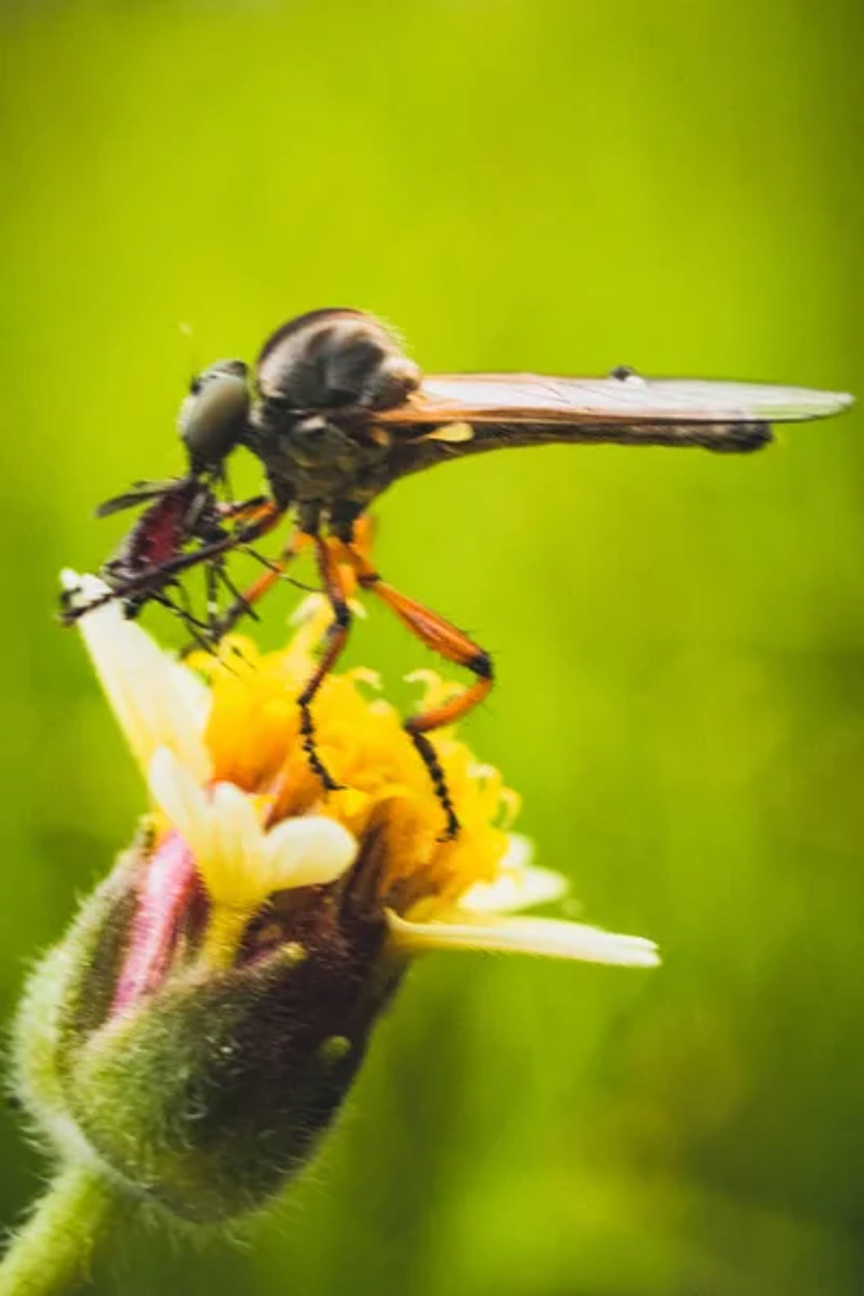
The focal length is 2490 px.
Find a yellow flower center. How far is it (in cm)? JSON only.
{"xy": [355, 765], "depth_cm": 5.1}
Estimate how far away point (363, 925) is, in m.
0.050
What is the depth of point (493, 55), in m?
0.059
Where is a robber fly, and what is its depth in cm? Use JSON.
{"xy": [394, 433], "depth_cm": 5.3}
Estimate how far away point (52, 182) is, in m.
0.058
